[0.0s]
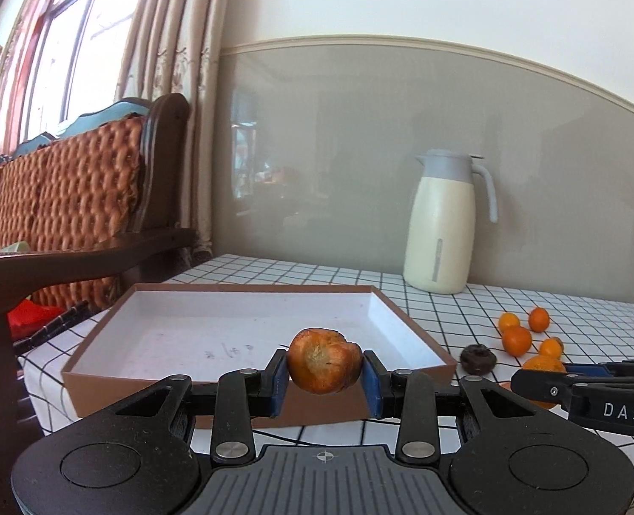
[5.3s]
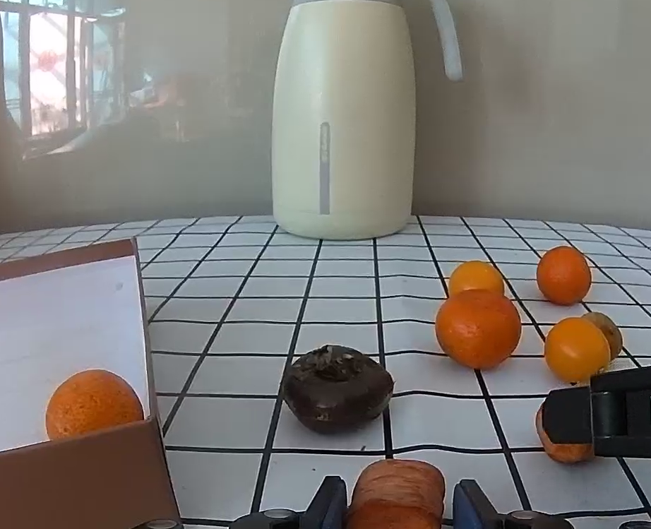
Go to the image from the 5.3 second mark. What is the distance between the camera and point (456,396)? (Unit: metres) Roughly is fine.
Maybe 0.22 m.
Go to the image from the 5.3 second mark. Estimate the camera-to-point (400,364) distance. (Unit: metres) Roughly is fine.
It's roughly 0.25 m from the lens.
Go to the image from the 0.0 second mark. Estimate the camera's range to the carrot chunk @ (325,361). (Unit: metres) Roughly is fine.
0.13 m from the camera.
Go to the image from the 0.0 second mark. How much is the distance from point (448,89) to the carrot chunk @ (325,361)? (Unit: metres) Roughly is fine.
It's about 0.70 m.
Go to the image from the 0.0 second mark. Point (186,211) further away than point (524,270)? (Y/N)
Y
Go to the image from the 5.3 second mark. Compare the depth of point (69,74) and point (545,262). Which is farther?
My answer is point (69,74).
